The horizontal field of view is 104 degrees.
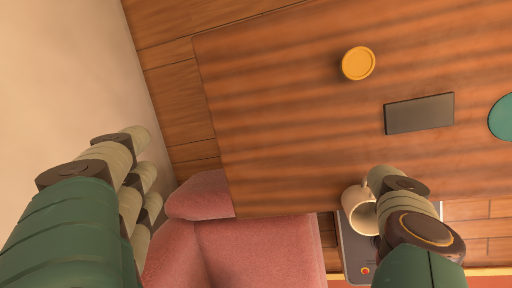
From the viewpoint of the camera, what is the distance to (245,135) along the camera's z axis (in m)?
0.530

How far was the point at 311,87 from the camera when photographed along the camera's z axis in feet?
1.563

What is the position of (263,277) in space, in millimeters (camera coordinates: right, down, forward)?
(40, 714, 1071)

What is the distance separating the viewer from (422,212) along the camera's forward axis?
126 millimetres

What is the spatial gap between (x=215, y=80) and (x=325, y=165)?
35.6 centimetres

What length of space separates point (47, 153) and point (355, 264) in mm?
1651

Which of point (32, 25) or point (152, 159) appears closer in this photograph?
point (32, 25)

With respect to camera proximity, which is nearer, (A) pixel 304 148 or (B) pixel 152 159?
(A) pixel 304 148

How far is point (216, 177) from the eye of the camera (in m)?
1.259

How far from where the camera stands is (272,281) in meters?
1.069

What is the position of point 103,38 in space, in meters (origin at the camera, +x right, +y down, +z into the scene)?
(-0.875, -0.606, 1.150)

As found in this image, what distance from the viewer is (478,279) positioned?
1.391 m

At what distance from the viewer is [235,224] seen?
1.042 meters

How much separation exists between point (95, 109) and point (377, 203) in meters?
1.292

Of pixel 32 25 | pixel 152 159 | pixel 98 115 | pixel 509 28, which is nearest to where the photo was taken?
pixel 509 28

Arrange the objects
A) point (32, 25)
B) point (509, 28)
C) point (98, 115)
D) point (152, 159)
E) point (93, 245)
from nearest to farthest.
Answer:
point (93, 245) → point (509, 28) → point (32, 25) → point (98, 115) → point (152, 159)

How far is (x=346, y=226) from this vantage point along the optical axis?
3.823ft

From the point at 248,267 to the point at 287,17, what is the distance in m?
1.136

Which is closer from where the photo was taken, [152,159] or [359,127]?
[359,127]

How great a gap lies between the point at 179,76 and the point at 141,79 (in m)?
0.270

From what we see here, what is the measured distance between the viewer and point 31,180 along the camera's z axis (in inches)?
29.29

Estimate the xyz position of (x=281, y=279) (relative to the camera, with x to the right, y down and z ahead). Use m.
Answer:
(0.135, 0.715, 1.056)

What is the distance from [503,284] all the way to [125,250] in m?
2.353
